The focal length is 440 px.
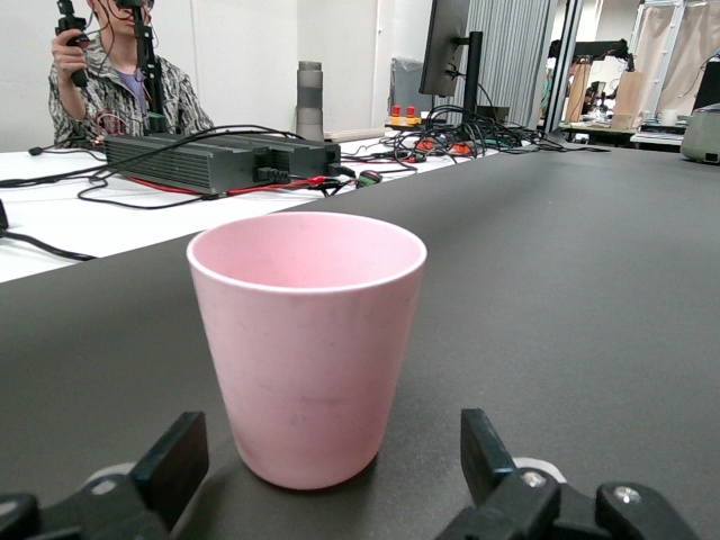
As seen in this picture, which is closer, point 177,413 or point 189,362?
point 177,413

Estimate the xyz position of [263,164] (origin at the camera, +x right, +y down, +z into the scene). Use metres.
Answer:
(-0.145, -0.159, 0.631)

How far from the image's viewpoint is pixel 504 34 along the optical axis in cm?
260.6

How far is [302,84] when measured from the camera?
3.771 feet

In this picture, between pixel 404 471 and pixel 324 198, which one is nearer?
pixel 404 471

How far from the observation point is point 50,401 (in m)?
0.186

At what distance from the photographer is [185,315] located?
0.262 m

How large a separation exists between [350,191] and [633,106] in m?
2.867

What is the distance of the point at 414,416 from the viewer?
0.620 feet

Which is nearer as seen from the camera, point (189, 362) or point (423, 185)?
point (189, 362)

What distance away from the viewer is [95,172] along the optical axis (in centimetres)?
68.1

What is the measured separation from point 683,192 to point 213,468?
87.4 cm

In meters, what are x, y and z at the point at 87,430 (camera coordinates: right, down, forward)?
(-0.110, 0.062, 0.171)

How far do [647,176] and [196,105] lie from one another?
57.88 inches

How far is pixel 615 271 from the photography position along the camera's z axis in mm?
369

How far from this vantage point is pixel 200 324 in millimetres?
253

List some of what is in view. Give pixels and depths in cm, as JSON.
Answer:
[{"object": "pink cup", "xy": [305, 338], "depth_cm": 11.5}]

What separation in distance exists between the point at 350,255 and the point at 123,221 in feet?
1.265
